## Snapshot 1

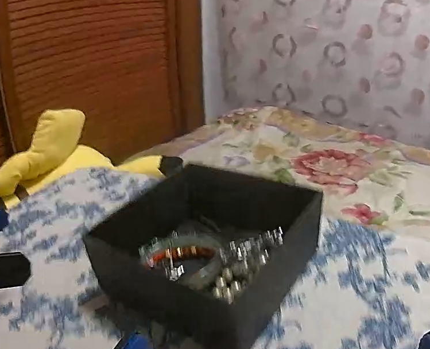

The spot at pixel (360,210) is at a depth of 843 millimetres.
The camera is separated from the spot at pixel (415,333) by 186 millimetres.
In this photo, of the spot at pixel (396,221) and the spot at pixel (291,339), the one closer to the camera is the spot at pixel (291,339).
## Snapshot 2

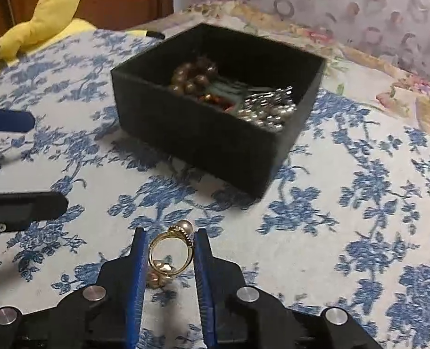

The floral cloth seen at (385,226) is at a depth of 182 millimetres.
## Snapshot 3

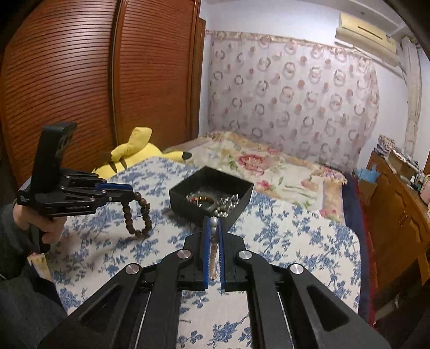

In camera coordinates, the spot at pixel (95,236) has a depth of 262 millimetres.
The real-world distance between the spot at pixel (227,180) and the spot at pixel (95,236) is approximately 320 millimetres.
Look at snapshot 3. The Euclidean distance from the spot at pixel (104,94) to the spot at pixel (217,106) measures 1762 millimetres.
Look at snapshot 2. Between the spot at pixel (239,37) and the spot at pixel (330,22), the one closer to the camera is the spot at pixel (239,37).
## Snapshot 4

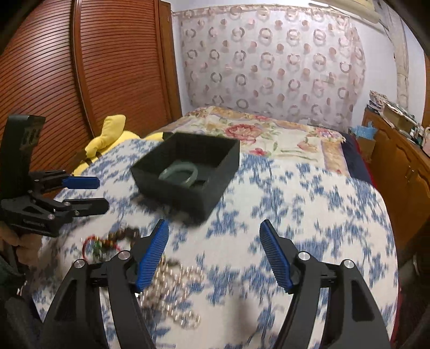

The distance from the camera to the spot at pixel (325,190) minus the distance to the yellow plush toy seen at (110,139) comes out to -374 millimetres.
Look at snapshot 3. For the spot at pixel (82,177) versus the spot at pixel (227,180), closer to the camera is the spot at pixel (82,177).
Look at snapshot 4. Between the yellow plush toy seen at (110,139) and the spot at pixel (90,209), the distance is 612 millimetres.
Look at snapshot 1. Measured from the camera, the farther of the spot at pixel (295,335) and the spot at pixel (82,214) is the spot at pixel (82,214).
